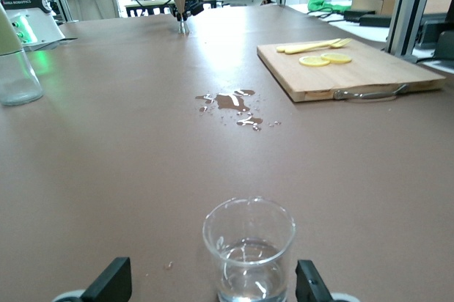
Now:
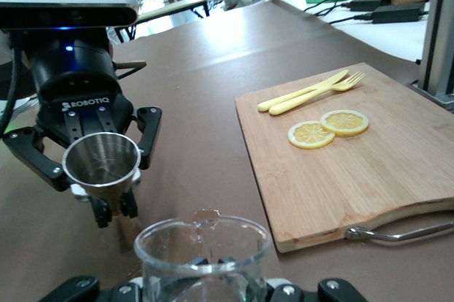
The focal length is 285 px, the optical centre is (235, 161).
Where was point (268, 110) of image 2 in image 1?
[284, 51]
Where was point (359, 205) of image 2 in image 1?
[343, 83]
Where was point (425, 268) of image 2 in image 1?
[375, 108]
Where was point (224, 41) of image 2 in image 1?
[240, 22]
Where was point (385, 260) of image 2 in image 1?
[354, 106]
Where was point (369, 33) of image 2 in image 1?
[356, 29]
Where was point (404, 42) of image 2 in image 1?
[380, 36]
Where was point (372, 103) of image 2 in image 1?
[354, 53]
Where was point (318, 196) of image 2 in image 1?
[319, 80]
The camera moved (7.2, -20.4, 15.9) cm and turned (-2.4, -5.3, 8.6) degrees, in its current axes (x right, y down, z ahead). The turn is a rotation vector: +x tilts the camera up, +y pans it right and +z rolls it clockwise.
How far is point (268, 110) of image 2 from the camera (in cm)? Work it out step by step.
Match in image 1: (284, 51)
Lens distortion: small
Corrected for the turn = (284, 51) rotated by (2.4, 5.3, -8.6) degrees = (294, 27)
Parallax in y = 27 - 110 = -83 px
Pixels from centre = 27 - 161 = -134 px
Depth = (focal length * move down - pixels from centre * move ahead) / parallax = (285 * (-20.4) - (-134) * 15.9) / (-83) = (-5814 - (-2130.6)) / (-83) = -3683.4 / (-83) = 44.4 cm
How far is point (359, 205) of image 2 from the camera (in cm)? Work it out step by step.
Match in image 1: (343, 83)
Lens distortion: small
Corrected for the turn = (343, 83) rotated by (2.4, 5.3, -8.6) degrees = (361, 48)
Parallax in y = 48 - 205 = -157 px
Pixels from centre = 48 - 161 = -113 px
Depth = (focal length * move down - pixels from centre * move ahead) / parallax = (285 * (-20.4) - (-113) * 15.9) / (-157) = (-5814 - (-1796.7)) / (-157) = -4017.3 / (-157) = 25.6 cm
